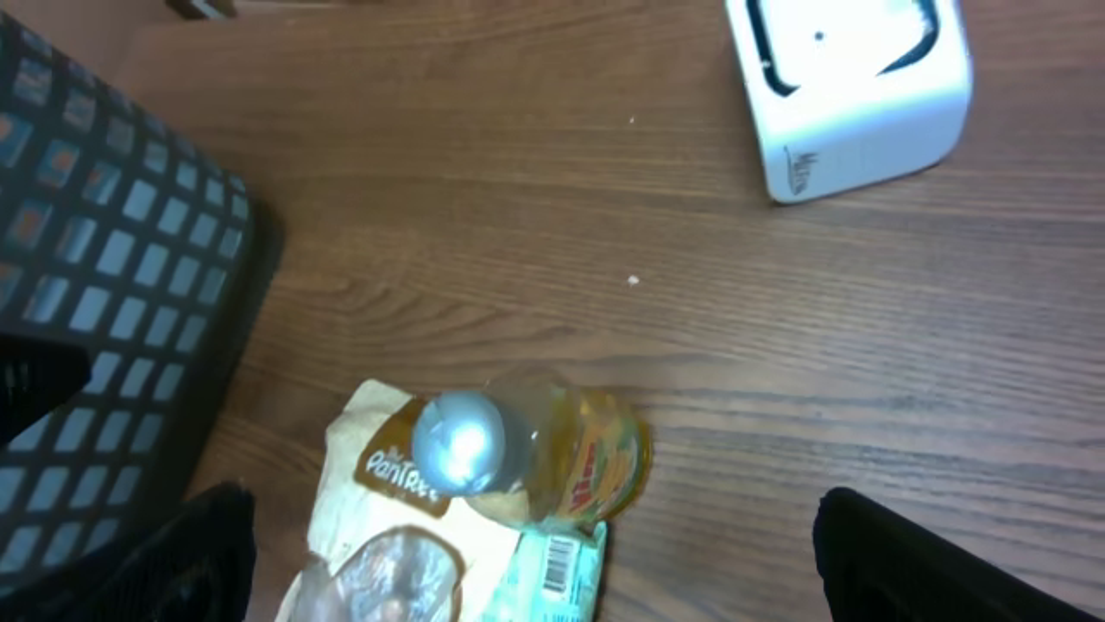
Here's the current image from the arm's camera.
The silver cap seen at (x=458, y=439) narrower than 7 cm? (Y/N) Answer: Y
If a person carried the teal packet to the bottle, would they be moving it farther from the camera or closer to the camera? Answer: Closer
Is the silver cap seen at (x=458, y=439) supposed to come closer to the camera or go farther from the camera to get to the teal packet? Answer: Farther
Direction in the image for moving the silver cap seen at (x=458, y=439) to the teal packet? Answer up or down. Answer: Down
To drag the teal packet across to the bottle, does it go up or down in the image? Answer: Up
